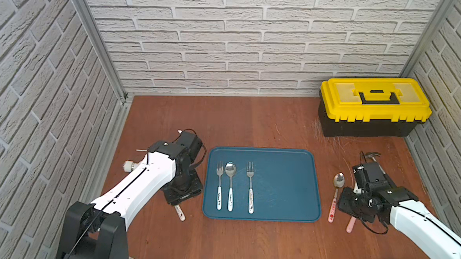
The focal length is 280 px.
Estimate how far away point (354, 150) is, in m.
1.065
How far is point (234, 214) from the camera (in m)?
0.898
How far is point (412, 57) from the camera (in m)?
1.086
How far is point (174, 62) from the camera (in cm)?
114.1
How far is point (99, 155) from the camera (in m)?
1.093
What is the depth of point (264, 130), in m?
1.121
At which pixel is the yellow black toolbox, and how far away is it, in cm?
(350, 107), 97.2 cm
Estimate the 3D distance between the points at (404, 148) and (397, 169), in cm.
10.6
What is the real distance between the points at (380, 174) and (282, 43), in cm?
60.1
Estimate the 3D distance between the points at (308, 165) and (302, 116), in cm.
23.9
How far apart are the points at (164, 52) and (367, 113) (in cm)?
78.6
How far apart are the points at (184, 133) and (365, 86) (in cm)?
68.8
